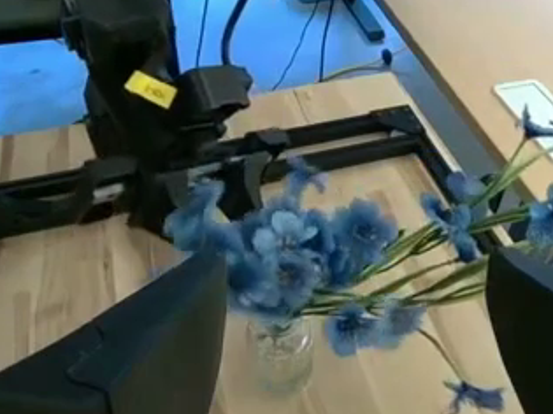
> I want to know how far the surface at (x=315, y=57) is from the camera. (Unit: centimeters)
245 cm.
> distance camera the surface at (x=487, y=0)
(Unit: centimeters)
108 cm.
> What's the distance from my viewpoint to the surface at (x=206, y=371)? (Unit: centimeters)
9 cm.
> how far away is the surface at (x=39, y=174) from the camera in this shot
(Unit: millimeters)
758 mm.
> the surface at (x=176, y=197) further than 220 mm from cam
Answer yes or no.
Yes.
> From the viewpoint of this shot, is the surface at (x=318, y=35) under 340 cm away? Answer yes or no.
Yes.
